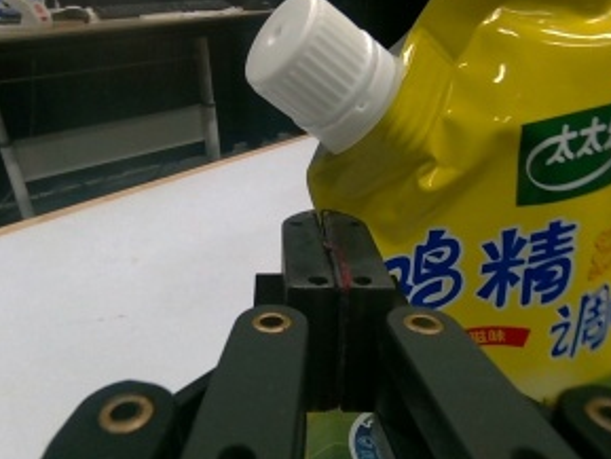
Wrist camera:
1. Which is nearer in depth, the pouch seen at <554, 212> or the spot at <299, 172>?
pouch seen at <554, 212>
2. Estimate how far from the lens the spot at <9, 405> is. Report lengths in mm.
248
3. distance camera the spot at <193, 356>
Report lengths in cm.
28.3
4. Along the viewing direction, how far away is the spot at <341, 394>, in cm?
8.2
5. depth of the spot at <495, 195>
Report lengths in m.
0.107
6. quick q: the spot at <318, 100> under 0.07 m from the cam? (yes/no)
No.
